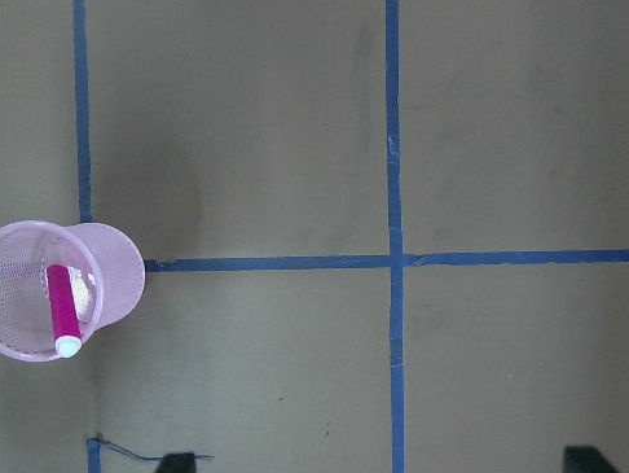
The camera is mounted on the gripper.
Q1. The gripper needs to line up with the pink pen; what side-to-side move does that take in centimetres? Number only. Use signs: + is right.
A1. -19.1

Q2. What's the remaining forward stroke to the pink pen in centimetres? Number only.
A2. 23.8

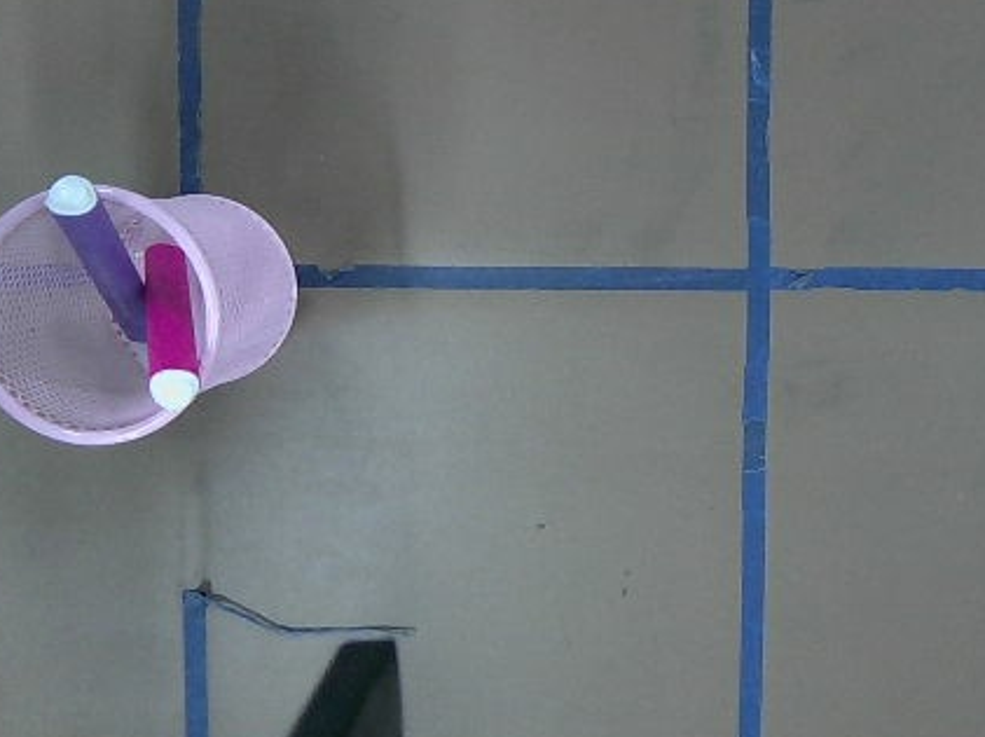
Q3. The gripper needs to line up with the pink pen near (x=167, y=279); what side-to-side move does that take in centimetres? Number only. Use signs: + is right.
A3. -18.2

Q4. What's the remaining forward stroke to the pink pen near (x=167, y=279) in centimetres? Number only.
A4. 23.1

